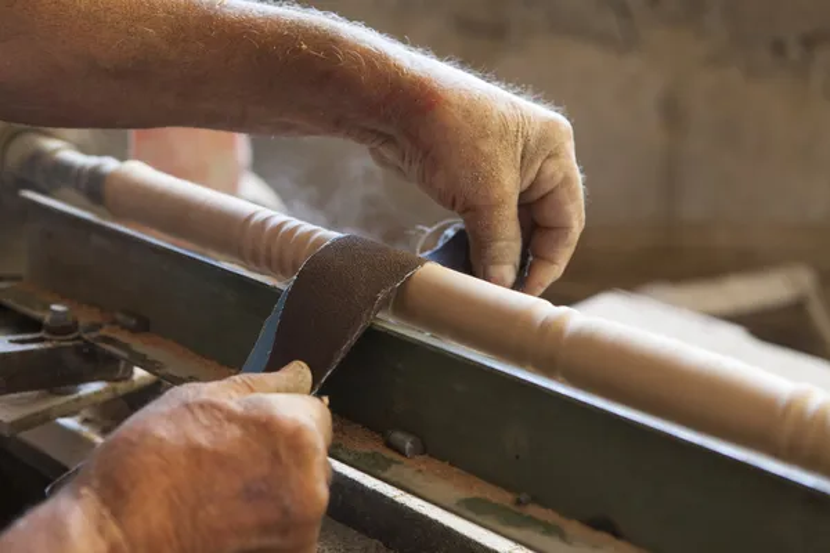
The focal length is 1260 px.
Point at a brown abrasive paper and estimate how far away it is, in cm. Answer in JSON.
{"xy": [346, 297], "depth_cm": 72.3}
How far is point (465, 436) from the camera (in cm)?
73.3
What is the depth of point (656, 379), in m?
0.646
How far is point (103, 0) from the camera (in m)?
0.807
